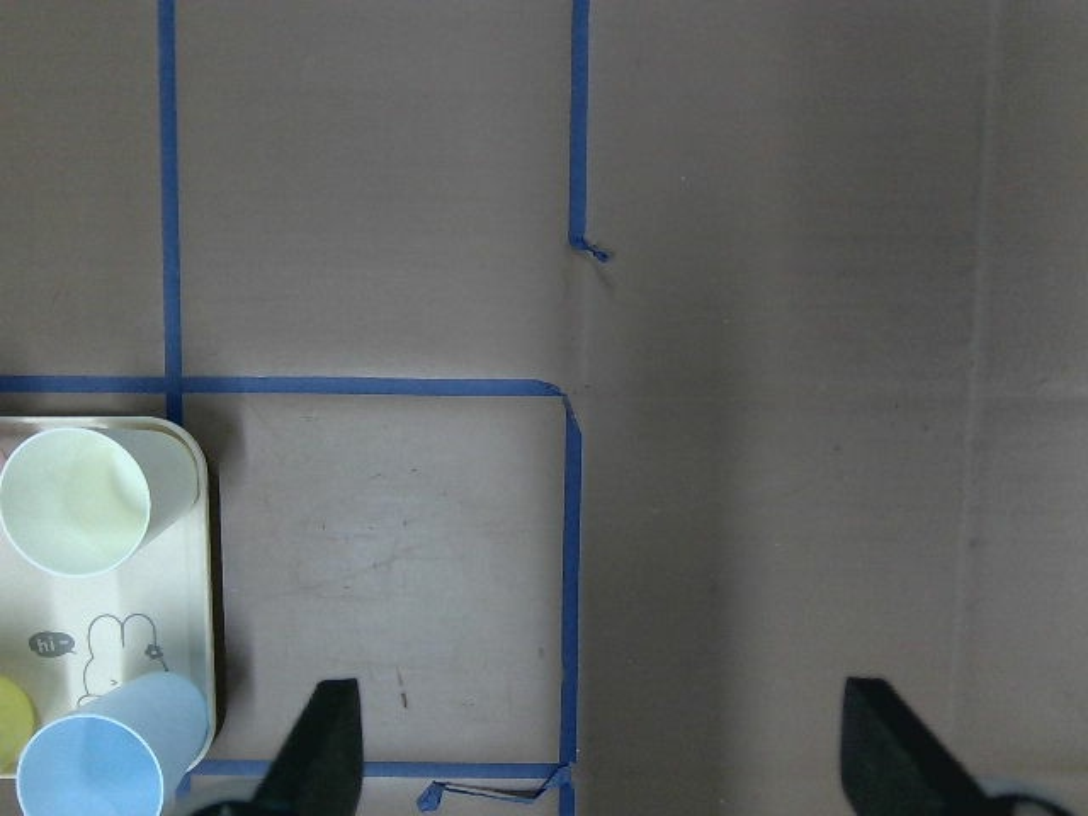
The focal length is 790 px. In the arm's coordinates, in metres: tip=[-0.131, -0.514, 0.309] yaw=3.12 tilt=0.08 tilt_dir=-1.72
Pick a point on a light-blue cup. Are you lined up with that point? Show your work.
Light-blue cup: pixel (114, 757)
Going straight down, the gripper lands at: (568, 490)
Offset right in the image ≈ -0.271 m
Offset up in the image ≈ -0.150 m
Image right, in the arm's axes = (cos(yaw), sin(yaw)) = (cos(3.12), sin(3.12)) = (-1.000, 0.022)
Image up, in the arm's axes = (-sin(yaw), cos(yaw)) = (-0.022, -1.000)
Move = offset right × image right + offset up × image up = -0.271 × (-1.000, 0.022) + (-0.150) × (-0.022, -1.000) = (0.274, 0.144) m
New position = tip + move = (-0.131, -0.514) + (0.274, 0.144) = (0.143, -0.370) m
Length of the move = √(0.274² + 0.144²) = 0.310 m
Lined up (within 0.02 m)? 0.310 ≥ 0.02, so no
